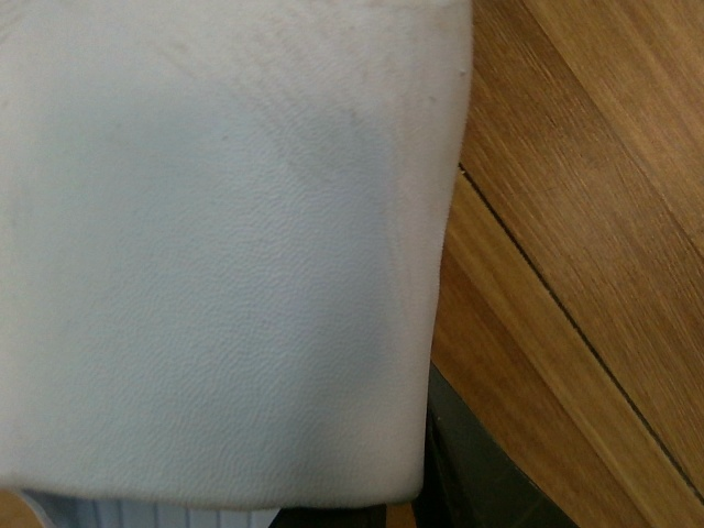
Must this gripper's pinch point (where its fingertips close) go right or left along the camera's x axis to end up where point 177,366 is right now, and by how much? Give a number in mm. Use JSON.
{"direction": "left", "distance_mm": 31}

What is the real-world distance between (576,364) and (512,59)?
0.274 ft

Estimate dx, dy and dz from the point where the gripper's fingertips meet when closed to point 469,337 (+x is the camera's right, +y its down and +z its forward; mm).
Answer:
(25, -2, 24)

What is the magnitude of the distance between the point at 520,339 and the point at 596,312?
0.069 ft

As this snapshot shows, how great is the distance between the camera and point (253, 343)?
0.183 feet

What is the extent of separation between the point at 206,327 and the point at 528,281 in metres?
0.093

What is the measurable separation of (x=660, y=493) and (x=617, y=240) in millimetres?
75

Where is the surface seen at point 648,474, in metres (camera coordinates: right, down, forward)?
(0.085, 0.058, 0.125)

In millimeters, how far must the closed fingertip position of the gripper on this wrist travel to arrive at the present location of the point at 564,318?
54

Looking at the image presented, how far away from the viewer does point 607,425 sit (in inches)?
4.88

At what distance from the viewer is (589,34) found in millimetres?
106

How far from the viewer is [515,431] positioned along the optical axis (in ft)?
0.427

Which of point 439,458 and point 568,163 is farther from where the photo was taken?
point 568,163

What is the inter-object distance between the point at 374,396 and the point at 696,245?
0.331 ft

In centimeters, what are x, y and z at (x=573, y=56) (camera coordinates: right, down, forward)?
(5.5, -5.3, 10.8)

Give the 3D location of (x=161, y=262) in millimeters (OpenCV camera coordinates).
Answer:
(-24, -1, 56)

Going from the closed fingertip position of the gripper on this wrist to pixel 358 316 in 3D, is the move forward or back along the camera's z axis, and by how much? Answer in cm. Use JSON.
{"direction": "back", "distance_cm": 4.2}

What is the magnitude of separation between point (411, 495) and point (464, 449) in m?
0.011

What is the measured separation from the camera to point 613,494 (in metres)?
0.128

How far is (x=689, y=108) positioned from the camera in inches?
4.17

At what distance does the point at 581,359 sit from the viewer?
12.2cm

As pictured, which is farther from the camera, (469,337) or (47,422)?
(469,337)

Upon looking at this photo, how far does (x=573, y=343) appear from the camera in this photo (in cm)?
12.1

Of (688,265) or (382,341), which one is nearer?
(382,341)

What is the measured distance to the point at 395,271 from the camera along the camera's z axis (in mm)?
62
